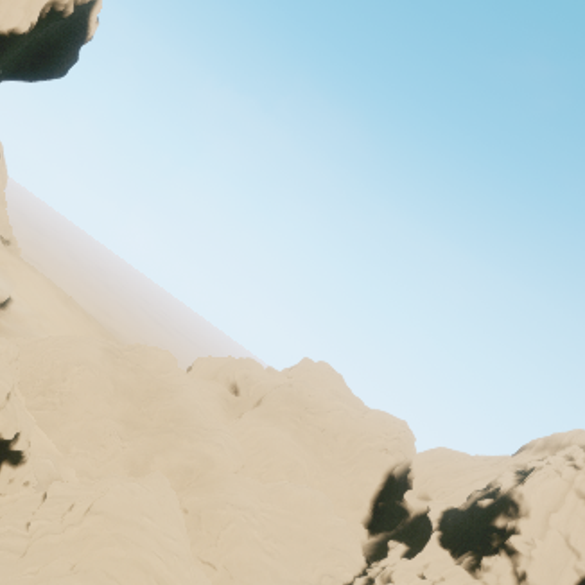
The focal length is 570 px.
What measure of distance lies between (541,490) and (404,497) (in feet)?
85.4

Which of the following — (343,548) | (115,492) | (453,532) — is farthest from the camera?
(343,548)

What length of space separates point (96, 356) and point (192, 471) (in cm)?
1995

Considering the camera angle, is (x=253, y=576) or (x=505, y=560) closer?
(x=505, y=560)

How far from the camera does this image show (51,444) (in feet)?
242

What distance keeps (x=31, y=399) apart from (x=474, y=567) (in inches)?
2128

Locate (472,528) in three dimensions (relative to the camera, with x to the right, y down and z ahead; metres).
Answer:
(17.08, 22.43, 66.77)

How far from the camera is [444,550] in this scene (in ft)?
221

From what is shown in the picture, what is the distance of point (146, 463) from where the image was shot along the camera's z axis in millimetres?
75295

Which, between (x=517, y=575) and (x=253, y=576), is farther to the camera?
(x=253, y=576)

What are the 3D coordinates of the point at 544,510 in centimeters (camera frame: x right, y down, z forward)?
(2136, 1809, 5942)

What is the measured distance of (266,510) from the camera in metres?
76.3

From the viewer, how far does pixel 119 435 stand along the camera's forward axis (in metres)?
76.0

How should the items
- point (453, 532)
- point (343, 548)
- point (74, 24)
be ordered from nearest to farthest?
1. point (74, 24)
2. point (453, 532)
3. point (343, 548)

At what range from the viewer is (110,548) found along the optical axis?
42.9 meters

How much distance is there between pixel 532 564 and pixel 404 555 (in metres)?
16.3

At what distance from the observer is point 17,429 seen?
50.8 meters

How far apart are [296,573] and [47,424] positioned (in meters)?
34.5

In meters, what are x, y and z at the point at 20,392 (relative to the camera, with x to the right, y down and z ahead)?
(-37.21, 12.92, 76.91)

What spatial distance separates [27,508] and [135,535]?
38.7 ft

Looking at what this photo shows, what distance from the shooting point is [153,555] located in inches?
1755

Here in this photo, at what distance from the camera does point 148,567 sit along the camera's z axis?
144 feet

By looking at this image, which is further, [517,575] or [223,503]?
[223,503]
